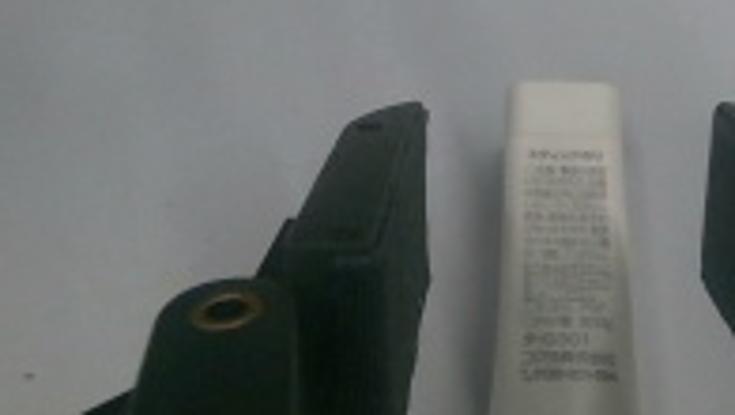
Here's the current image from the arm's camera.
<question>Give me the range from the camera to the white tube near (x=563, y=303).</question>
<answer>About 0.116 m.</answer>
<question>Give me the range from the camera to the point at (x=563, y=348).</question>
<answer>About 0.113 m.</answer>
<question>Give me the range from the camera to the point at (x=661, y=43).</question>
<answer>About 0.162 m.</answer>
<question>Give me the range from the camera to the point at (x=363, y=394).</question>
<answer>About 0.075 m.</answer>
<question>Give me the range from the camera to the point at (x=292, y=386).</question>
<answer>About 0.064 m.</answer>
